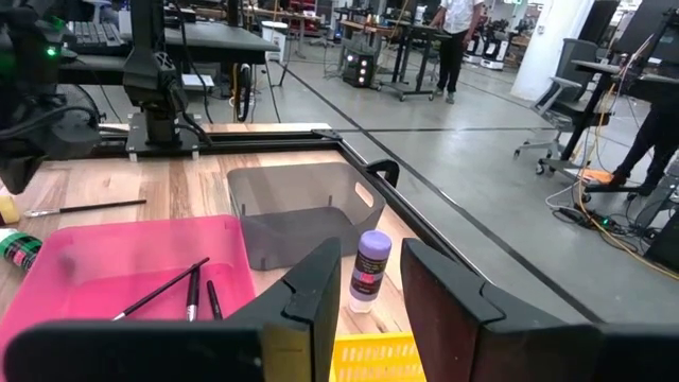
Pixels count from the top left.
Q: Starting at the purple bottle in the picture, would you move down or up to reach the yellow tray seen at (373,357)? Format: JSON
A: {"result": "down"}
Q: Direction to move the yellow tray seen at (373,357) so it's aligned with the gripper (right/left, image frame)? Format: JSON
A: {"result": "left"}
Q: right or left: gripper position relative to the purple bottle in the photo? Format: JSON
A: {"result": "left"}
